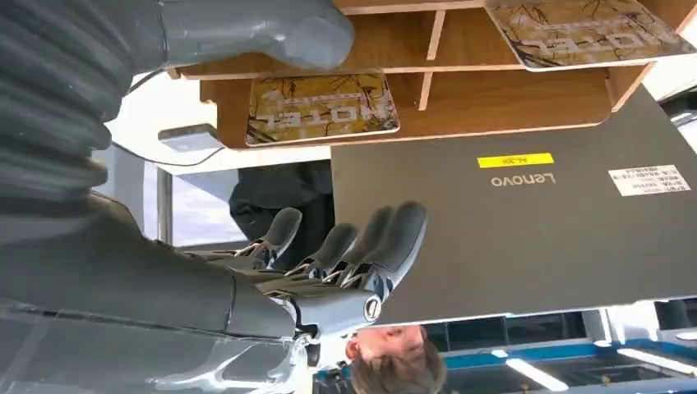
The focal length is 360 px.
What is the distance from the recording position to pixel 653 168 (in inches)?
12.84

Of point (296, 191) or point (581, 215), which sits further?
point (296, 191)

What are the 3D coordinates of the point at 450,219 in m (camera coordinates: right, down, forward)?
(0.087, 0.017, 0.308)

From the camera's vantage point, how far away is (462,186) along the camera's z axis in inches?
12.76

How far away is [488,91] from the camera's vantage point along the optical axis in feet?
0.548

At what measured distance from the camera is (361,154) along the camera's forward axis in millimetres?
346

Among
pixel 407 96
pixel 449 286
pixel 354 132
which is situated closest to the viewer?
pixel 354 132

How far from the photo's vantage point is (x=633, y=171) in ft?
1.067

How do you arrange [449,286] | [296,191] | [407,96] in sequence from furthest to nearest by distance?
[296,191]
[449,286]
[407,96]

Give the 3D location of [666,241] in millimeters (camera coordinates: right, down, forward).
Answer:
(260, 35, 289)

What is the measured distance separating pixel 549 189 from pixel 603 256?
7.0cm

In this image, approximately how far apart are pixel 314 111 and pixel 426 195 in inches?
8.31

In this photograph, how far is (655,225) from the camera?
0.296 metres

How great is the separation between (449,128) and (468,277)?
160 millimetres

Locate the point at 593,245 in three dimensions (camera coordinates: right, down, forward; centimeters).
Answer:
(20.1, 3.7, 29.0)

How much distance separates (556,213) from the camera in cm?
30.6

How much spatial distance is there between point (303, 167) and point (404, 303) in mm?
618

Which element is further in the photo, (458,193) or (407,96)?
(458,193)

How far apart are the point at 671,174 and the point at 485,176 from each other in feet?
0.556

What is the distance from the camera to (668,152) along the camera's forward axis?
336mm

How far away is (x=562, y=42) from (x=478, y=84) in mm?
62

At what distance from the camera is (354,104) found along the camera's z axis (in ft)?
0.425

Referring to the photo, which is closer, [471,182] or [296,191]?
[471,182]
